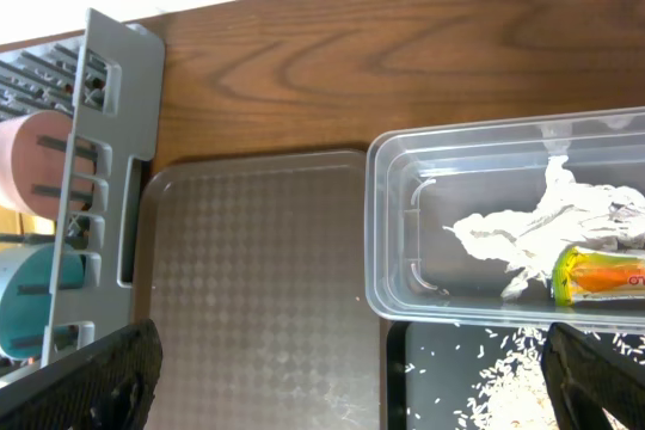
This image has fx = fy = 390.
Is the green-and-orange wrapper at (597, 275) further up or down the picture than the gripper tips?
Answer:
up
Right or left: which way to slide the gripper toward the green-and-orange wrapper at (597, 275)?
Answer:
right
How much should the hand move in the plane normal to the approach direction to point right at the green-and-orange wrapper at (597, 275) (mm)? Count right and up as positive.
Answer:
[186, -90]
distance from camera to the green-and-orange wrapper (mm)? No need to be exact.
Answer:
286
